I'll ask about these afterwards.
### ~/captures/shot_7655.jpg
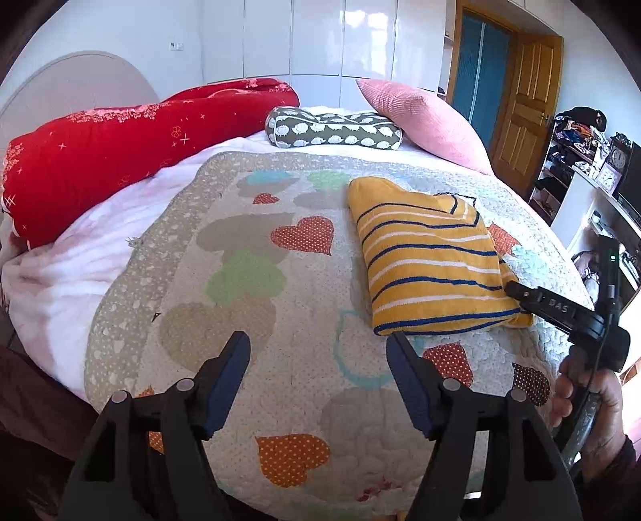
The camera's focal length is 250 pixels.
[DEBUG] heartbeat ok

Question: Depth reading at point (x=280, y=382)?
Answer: 195 mm

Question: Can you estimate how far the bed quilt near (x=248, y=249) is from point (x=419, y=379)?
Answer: 289 mm

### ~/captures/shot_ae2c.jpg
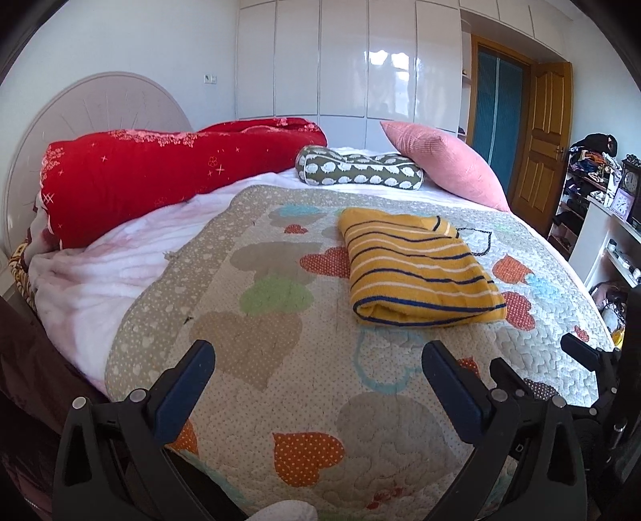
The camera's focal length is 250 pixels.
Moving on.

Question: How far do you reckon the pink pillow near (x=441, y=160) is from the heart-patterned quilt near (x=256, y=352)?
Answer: 638 mm

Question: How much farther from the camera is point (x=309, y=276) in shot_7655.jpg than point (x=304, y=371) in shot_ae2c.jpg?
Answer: 72 mm

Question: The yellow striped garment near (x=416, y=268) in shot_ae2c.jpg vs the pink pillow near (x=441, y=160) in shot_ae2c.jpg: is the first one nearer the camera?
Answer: Yep

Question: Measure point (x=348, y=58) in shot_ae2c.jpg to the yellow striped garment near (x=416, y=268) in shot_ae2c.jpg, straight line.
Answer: 2206 mm

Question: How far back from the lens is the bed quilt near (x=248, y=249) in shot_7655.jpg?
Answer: 325 mm

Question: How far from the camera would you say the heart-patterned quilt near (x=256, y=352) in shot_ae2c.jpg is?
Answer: 236 mm

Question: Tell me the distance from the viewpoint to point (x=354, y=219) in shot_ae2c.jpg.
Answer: 413 mm

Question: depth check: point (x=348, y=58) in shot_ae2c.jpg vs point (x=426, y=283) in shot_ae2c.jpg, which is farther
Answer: Point (x=348, y=58) in shot_ae2c.jpg

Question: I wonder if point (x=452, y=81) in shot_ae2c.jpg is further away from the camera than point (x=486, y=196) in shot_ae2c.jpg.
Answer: Yep

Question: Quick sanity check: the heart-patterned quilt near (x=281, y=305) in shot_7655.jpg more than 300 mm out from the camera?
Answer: Nope

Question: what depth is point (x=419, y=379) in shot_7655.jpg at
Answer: 75 mm

